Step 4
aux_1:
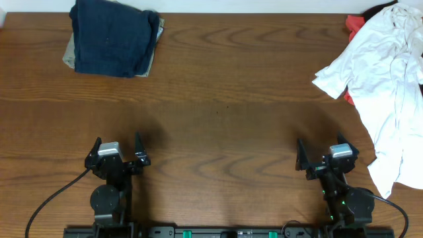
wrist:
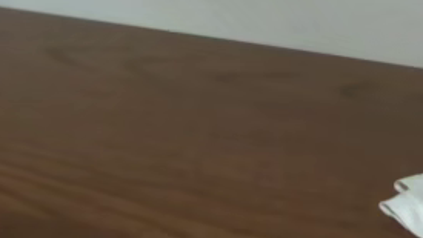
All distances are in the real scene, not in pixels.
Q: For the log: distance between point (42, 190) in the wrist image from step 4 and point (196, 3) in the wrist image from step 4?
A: 331 millimeters
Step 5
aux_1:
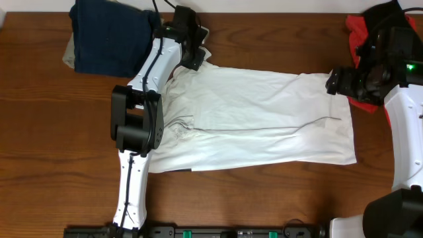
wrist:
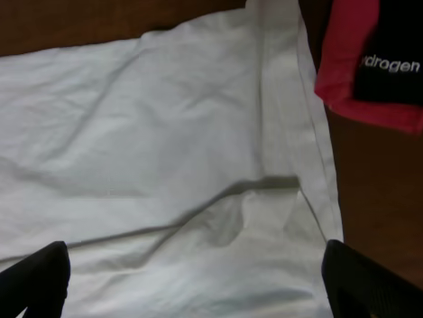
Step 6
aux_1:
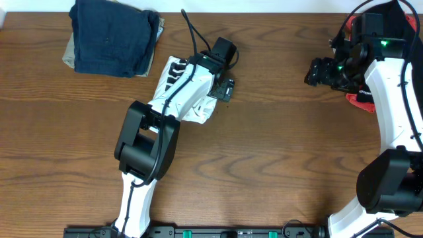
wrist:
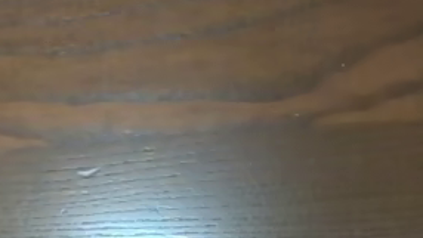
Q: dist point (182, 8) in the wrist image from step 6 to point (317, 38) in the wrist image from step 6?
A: 65 millimeters
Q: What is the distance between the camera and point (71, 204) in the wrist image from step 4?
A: 364 millimeters
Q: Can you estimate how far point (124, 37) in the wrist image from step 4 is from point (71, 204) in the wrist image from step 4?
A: 308 millimeters
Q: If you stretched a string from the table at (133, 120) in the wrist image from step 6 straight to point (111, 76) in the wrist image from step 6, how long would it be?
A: 25 millimeters
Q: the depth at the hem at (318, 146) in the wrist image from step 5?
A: 271 millimeters
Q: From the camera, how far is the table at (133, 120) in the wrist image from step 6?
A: 247 millimeters
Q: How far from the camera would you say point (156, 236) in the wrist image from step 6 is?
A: 254 millimeters
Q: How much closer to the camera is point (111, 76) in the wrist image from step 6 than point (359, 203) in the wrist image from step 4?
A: 127 millimeters
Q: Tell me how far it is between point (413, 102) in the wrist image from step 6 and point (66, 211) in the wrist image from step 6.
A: 182 millimeters
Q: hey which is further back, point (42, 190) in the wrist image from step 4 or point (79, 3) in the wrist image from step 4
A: point (79, 3) in the wrist image from step 4
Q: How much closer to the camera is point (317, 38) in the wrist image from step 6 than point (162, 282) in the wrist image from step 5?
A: 59 millimeters
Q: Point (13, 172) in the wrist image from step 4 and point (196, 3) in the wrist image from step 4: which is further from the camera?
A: point (196, 3) in the wrist image from step 4
